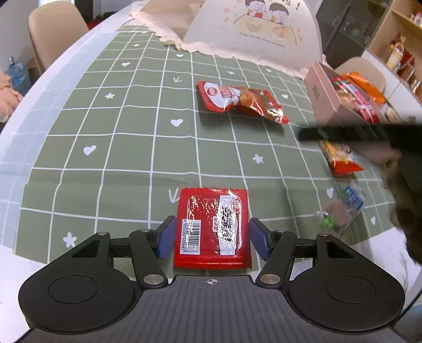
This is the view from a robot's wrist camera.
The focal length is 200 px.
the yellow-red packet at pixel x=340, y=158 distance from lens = 250 millimeters.
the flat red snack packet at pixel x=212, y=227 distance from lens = 141 millimeters.
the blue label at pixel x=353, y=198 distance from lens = 221 millimeters.
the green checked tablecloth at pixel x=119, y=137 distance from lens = 199 millimeters.
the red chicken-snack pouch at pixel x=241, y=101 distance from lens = 243 millimeters.
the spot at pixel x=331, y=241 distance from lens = 79 millimeters.
